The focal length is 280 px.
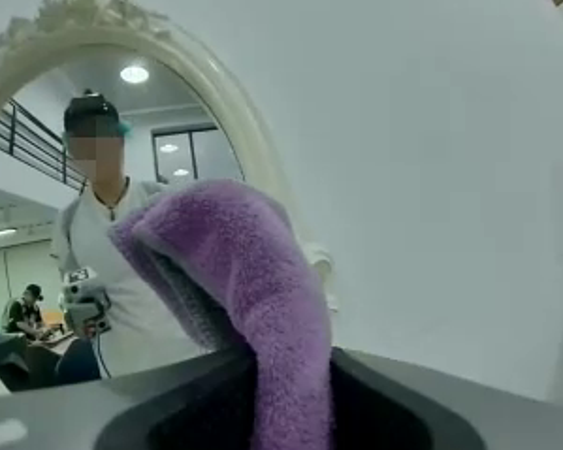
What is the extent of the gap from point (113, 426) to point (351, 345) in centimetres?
34.2

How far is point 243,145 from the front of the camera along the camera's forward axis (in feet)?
1.133

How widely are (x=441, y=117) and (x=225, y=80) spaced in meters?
0.368

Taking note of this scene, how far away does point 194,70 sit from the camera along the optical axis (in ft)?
1.098

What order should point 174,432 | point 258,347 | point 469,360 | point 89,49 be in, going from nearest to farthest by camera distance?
point 174,432 → point 258,347 → point 89,49 → point 469,360

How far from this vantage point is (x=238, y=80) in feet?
1.145

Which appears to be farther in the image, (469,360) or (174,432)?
(469,360)

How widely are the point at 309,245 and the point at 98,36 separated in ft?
1.355

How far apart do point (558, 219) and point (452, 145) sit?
0.408m

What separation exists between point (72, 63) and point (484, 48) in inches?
33.03

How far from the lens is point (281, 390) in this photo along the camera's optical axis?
8.8cm

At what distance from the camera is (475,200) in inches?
17.13

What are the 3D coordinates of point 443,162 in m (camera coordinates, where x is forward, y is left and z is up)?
(0.424, -0.269, 0.103)

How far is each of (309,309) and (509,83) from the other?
78.0cm

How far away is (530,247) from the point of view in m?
0.470

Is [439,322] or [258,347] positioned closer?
[258,347]

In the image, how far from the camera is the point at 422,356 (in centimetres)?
37.3

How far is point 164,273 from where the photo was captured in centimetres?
11.4

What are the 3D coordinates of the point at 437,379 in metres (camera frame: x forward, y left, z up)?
(0.073, -0.047, -0.047)

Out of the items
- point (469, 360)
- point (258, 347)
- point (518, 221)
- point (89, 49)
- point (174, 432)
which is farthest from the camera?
point (518, 221)

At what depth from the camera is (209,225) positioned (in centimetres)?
10.8

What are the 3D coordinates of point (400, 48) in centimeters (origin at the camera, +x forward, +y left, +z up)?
(43.5, -21.1, 32.0)

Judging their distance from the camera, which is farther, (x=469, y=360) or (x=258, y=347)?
(x=469, y=360)
